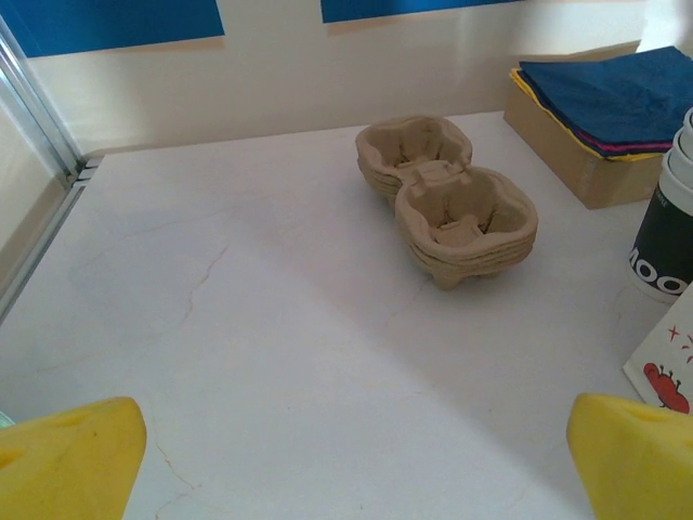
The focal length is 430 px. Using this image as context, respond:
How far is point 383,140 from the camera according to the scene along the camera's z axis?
1.491 feet

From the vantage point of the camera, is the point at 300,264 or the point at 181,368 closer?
the point at 181,368

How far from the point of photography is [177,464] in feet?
0.96

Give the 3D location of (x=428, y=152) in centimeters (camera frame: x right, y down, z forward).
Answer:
(8.9, -11.8, 46.9)

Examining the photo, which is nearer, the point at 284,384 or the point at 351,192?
the point at 284,384

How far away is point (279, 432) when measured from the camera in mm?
303

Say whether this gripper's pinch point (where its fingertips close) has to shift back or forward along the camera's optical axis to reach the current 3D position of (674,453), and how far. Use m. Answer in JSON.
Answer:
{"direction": "back", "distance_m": 0.028}

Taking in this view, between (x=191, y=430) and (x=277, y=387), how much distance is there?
0.07m

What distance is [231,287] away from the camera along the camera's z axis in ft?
1.33

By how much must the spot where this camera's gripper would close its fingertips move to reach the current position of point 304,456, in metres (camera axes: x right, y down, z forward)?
(-0.031, 0.100, 0.196)

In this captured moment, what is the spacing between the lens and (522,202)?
13.75 inches

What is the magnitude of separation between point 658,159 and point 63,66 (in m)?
0.69

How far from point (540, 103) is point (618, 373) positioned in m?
0.31

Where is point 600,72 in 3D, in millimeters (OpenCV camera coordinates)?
(302, -223, 502)

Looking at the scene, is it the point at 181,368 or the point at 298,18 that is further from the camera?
the point at 298,18

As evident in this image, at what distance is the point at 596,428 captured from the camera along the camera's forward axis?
8.4cm

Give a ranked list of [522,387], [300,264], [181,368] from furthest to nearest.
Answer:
[300,264]
[181,368]
[522,387]

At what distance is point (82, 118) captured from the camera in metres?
0.59

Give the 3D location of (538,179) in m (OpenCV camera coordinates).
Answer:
(0.217, -0.091, 0.479)

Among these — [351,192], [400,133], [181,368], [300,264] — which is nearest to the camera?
[181,368]

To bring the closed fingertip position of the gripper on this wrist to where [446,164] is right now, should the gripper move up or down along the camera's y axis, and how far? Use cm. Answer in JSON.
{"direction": "up", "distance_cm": 12.4}

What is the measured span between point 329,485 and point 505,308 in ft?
0.65

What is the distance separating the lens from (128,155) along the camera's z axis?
0.60m

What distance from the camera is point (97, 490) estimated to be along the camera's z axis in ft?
0.26

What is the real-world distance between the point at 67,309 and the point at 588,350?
0.46m

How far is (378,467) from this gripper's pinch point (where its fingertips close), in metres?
0.21

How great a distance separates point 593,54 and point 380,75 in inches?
11.57
